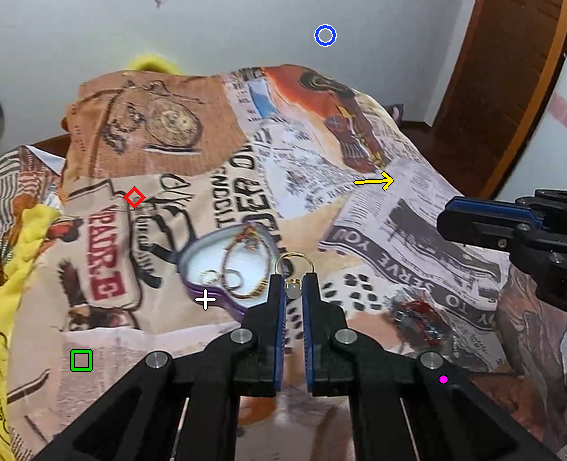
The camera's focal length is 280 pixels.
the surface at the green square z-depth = 7 inches
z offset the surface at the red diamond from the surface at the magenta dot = 14 inches
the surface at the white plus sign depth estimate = 10 inches
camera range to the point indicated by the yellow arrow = 15 inches
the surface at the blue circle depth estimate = 47 inches
